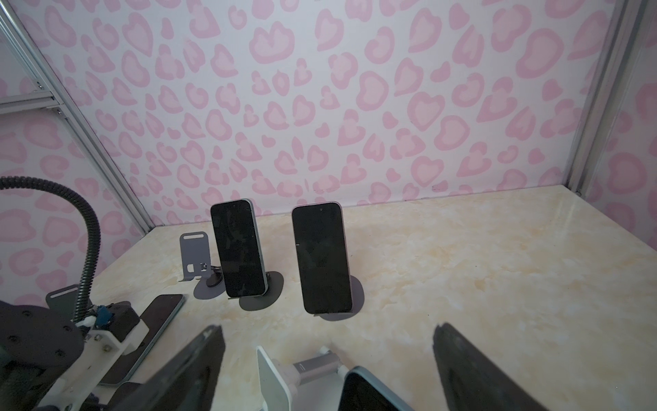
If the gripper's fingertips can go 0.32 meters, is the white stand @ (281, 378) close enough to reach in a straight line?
yes
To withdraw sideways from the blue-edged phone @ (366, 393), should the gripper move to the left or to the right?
left
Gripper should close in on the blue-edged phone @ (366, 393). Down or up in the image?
down
